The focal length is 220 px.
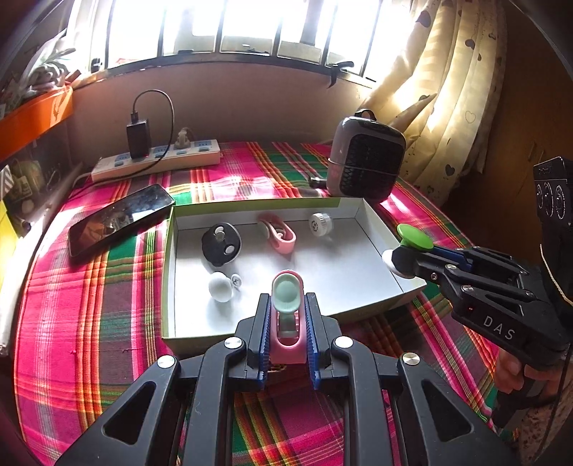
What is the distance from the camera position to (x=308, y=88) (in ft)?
1.542

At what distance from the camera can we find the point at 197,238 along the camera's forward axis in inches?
9.01

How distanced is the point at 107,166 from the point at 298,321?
1.358ft

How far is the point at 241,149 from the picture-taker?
43.5cm

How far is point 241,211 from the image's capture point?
0.794 ft

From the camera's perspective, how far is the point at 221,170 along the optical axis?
355mm

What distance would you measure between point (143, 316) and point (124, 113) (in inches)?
18.76

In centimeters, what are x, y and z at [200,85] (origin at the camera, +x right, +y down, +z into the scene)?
(-19.6, -35.9, 38.0)

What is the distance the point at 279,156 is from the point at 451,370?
0.462 m

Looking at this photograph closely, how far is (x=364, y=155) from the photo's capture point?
0.923ft

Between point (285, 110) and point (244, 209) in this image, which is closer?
point (244, 209)

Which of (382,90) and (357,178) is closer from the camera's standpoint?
(357,178)

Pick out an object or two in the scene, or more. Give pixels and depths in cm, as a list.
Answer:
- white ribbed wheel (319, 224): 24.7 cm
- power strip (179, 159): 33.1 cm
- black phone (120, 219): 21.8 cm
- pink clip (281, 235): 23.2 cm
- white knob (220, 286): 17.1 cm
- pale green cap (285, 294): 10.9 cm

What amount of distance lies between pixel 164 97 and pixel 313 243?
18.33 inches

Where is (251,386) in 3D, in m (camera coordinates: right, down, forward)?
(-0.012, 0.049, 0.064)

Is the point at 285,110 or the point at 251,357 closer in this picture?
the point at 251,357

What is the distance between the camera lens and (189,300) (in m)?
0.177

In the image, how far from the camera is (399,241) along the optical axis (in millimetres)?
291
